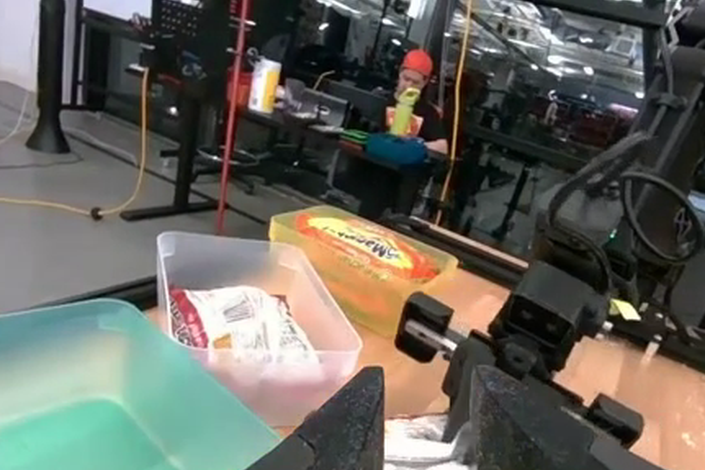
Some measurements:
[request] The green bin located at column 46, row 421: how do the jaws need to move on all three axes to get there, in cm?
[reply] 20.7 cm to the left; 12.3 cm down; 17.0 cm forward
